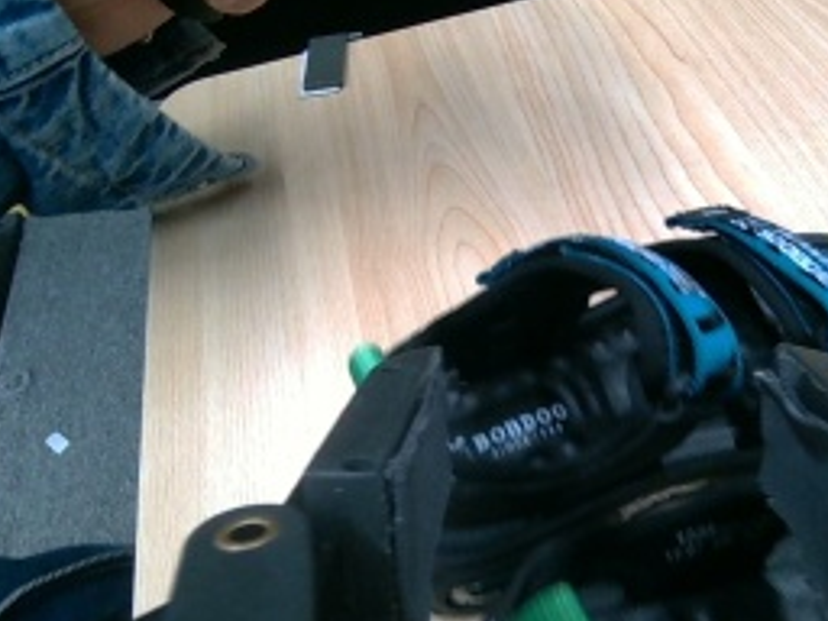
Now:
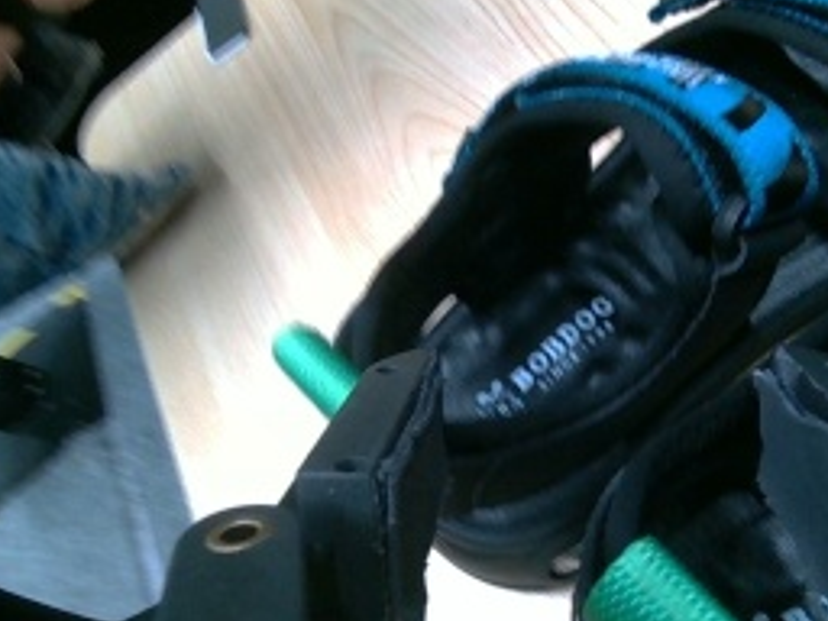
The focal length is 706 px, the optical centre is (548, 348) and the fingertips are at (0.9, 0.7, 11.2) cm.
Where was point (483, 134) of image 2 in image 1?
[527, 259]
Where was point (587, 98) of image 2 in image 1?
[612, 269]
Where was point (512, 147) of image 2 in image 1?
[544, 277]
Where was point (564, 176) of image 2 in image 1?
[566, 307]
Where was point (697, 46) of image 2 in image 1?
[691, 259]
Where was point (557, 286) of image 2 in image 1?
[531, 383]
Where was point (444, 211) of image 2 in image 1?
[481, 302]
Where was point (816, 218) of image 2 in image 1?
[731, 407]
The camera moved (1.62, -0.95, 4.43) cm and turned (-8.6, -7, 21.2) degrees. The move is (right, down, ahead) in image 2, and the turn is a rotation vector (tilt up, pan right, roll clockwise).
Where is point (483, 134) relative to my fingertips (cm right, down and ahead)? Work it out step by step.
In image 1: (527, 259)
Lens distortion: small
Without the rotation = (527, 259) rotated by (8.6, 7, -21.2) degrees = (561, 149)
Parallax in x = 561 - 483 = 78 px
Pixels from centre = 561 - 548 = 13 px
Depth = (focal length * move right - pixels from centre * move ahead) / parallax = (706 * 1.62 - 13 * 4.43) / 78 = (1143.72 - 57.59) / 78 = 1086.13 / 78 = 13.9 cm
Right of the camera = (x - centre x) * depth / focal length = (483 - 548) * 13.9 / 706 = -1.3 cm
Down from the camera = (y - centre y) * depth / focal length = (134 - 348) * 13.9 / 706 = -4.2 cm
Offset = (right, down, depth) - fingertips = (-1.3, -4.2, 13.9) - (0.9, 0.7, 11.2) = (-2.2, -4.9, 2.7) cm
If I closed now, would that point be between the fingertips? no
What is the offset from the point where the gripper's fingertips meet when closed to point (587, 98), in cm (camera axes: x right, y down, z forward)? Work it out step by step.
In image 1: (612, 269)
Lens distortion: small
Without the rotation = (612, 269) rotated by (8.6, 7, -21.2) degrees = (647, 124)
Parallax in x = 647 - 587 = 60 px
Pixels from centre = 647 - 548 = 99 px
Depth = (focal length * move right - pixels from centre * move ahead) / parallax = (706 * 1.62 - 99 * 4.43) / 60 = (1143.72 - 438.57) / 60 = 705.15 / 60 = 11.8 cm
Right of the camera = (x - centre x) * depth / focal length = (587 - 548) * 11.8 / 706 = 0.7 cm
Down from the camera = (y - centre y) * depth / focal length = (98 - 348) * 11.8 / 706 = -4.2 cm
Offset = (right, down, depth) - fingertips = (0.7, -4.2, 11.8) - (0.9, 0.7, 11.2) = (-0.2, -4.9, 0.6) cm
If I closed now, would that point be between the fingertips? no
